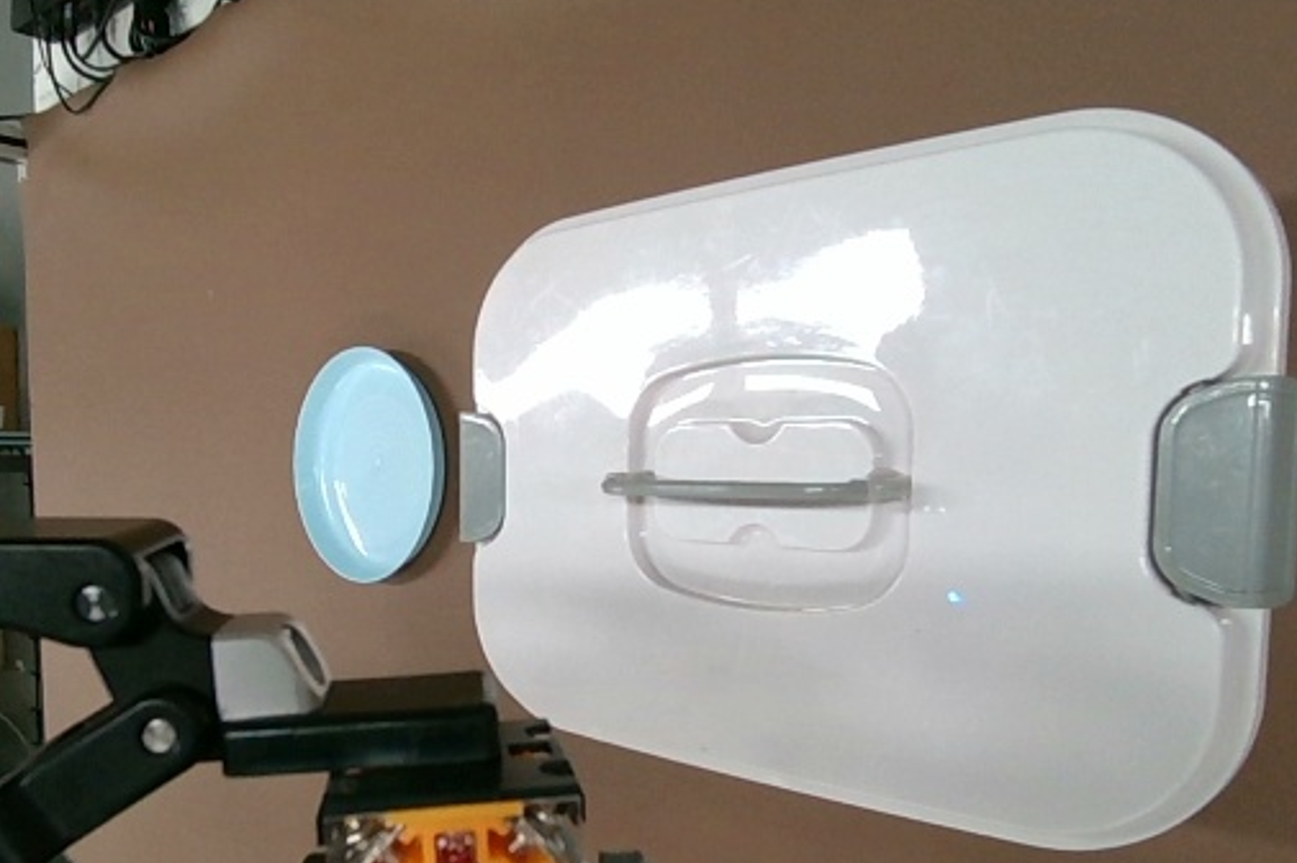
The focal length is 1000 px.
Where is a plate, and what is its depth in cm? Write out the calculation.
Pixel: (365, 432)
Opposite edges: (368, 348), (368, 581)
Apparent size = 581 - 348 = 233 px
Actual size ≈ 18.2 cm
Distance from the camera = focal length * actual size / apparent size = 1000 * 18.2 / 233 = 78.1 cm
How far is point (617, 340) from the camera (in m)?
0.430
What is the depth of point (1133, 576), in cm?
29.9
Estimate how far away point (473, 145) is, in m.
0.704
